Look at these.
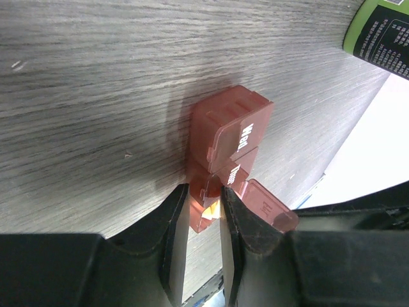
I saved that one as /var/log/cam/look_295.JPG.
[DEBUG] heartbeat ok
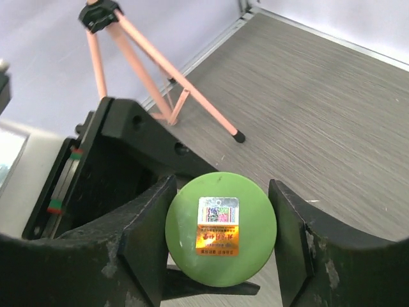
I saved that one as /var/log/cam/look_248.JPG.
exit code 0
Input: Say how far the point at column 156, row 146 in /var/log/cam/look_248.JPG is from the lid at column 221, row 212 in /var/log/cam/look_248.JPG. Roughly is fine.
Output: 0.05 metres.
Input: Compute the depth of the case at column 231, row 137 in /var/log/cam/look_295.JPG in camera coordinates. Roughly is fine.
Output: 0.12 metres.
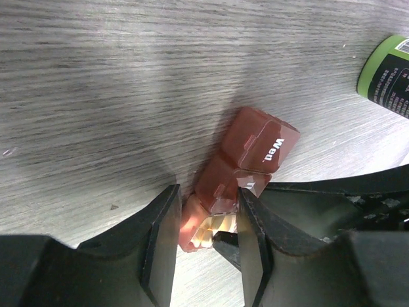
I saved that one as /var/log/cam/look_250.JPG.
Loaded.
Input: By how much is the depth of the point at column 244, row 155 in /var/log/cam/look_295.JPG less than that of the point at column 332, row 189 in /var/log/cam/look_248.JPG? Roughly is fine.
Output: 0.31 metres.
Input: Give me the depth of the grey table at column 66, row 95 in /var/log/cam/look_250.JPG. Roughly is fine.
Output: 0.09 metres.
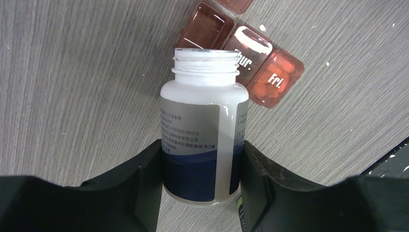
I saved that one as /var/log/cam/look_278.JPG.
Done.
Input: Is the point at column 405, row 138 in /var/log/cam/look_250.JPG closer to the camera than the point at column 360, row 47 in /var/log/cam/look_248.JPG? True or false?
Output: True.
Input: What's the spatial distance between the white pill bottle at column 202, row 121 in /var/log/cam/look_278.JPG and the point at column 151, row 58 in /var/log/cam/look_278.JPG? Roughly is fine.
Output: 0.08 metres.
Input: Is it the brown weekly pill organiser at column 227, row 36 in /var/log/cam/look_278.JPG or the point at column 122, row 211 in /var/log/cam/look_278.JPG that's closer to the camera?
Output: The point at column 122, row 211 in /var/log/cam/look_278.JPG.
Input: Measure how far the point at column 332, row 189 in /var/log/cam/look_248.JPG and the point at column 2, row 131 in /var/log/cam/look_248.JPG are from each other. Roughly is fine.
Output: 0.46 metres.
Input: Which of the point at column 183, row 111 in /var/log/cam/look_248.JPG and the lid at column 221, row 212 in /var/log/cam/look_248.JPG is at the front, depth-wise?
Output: The lid at column 221, row 212 in /var/log/cam/look_248.JPG.
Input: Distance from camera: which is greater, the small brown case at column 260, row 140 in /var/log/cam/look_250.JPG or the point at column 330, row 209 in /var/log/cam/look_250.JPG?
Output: The point at column 330, row 209 in /var/log/cam/look_250.JPG.
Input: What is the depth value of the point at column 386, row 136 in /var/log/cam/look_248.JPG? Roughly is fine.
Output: 0.46 metres.
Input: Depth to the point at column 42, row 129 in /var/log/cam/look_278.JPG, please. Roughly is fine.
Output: 0.19 metres.
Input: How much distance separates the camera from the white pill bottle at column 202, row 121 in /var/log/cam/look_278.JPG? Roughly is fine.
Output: 0.10 metres.
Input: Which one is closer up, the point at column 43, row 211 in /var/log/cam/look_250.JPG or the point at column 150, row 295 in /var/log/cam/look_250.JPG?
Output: The point at column 150, row 295 in /var/log/cam/look_250.JPG.
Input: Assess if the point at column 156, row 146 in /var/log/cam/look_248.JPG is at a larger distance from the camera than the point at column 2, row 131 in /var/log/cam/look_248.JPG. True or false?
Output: True.
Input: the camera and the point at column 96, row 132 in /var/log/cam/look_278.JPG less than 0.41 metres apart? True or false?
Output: True.
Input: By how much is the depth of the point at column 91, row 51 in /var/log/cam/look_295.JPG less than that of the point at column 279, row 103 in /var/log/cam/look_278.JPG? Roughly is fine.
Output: 0.10 metres.
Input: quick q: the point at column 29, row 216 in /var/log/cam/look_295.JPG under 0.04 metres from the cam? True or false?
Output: False.
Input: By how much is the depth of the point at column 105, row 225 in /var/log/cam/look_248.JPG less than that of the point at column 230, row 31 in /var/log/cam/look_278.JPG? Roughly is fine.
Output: 0.04 metres.
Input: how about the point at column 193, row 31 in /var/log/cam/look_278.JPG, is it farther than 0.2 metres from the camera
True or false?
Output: False.
